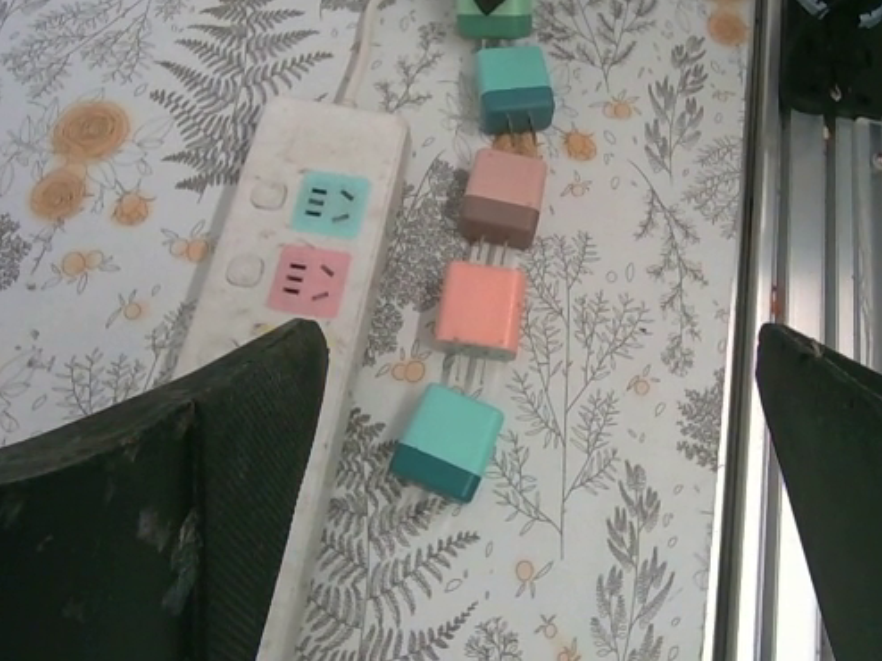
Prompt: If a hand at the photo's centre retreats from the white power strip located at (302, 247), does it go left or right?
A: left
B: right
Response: B: right

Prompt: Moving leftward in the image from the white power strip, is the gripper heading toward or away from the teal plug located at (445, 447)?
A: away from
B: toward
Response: A: away from

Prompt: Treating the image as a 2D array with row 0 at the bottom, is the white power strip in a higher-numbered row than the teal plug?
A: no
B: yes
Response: B: yes

